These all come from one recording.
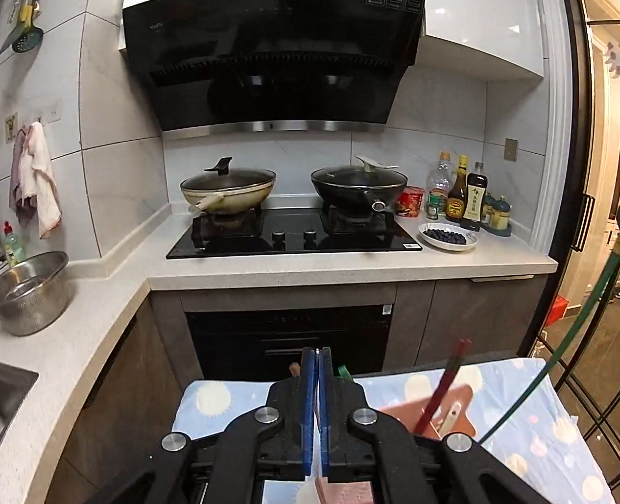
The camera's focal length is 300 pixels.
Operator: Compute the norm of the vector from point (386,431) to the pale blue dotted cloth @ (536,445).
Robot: 49.9 cm.
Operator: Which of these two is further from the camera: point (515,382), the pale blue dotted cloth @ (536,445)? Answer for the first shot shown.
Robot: Point (515,382).
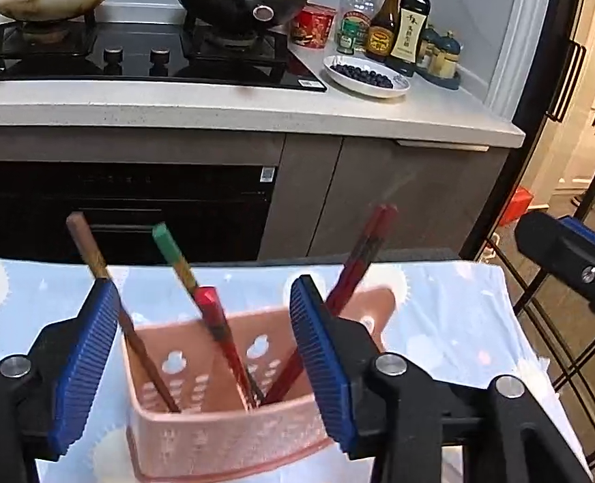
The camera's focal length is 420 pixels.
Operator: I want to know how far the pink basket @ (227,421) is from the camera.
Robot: 20.1 cm.
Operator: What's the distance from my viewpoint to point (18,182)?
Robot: 63.5 cm.
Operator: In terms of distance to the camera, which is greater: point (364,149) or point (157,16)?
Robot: Point (157,16).
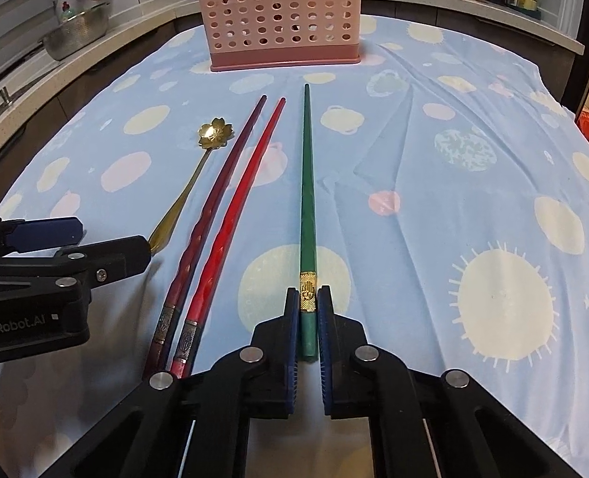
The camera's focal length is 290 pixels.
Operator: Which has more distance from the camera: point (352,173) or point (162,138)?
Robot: Point (162,138).
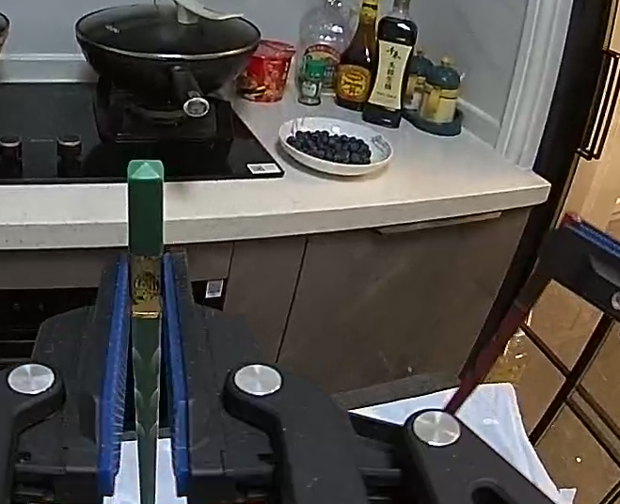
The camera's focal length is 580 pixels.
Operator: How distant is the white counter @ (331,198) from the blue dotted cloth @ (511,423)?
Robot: 43.7 cm.
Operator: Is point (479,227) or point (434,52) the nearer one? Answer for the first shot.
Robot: Point (434,52).
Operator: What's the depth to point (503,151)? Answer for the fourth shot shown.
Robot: 116.5 cm.
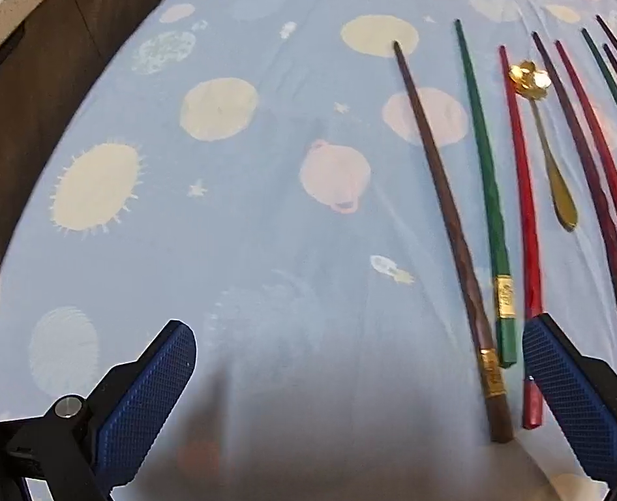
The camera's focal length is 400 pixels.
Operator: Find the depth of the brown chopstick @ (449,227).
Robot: 17.5 cm.
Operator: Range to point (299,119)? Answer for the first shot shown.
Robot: 107.5 cm.
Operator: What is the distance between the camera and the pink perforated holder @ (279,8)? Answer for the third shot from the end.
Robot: 23.9 cm.
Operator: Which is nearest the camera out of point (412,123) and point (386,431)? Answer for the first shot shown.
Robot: Point (386,431).
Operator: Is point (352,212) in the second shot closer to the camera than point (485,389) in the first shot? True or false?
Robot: False.
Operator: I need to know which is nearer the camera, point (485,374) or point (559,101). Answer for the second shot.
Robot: Point (485,374).
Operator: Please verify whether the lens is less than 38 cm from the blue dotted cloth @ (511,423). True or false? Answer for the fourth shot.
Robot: False.
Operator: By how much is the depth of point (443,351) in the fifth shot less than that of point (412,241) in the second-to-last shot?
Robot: 84.0 cm.
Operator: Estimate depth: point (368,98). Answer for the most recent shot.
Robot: 21.5 cm.
